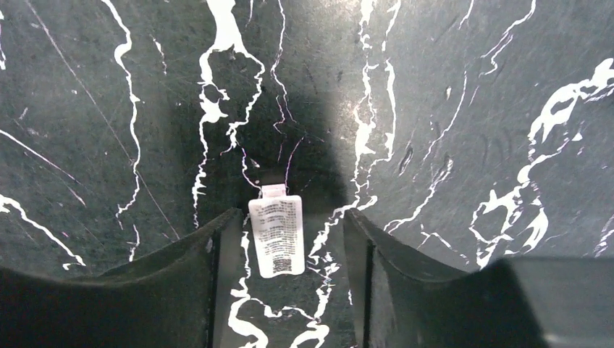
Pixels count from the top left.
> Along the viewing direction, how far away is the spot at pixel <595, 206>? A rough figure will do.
Approx. 7 inches
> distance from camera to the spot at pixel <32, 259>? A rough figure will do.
Approx. 6 inches
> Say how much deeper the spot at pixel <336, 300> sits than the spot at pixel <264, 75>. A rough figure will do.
Approx. 3 inches
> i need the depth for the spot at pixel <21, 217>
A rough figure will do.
Approx. 5 inches
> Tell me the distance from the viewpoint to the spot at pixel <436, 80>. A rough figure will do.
Approx. 5 inches
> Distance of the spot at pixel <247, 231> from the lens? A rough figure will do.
Approx. 6 inches
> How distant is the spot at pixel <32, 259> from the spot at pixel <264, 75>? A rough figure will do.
Approx. 6 inches
